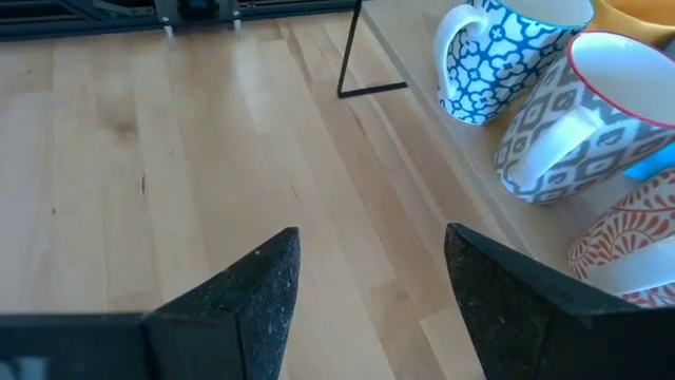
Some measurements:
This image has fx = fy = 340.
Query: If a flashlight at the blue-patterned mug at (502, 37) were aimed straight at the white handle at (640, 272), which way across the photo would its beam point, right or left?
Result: right
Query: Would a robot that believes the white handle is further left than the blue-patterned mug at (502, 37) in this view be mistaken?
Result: yes
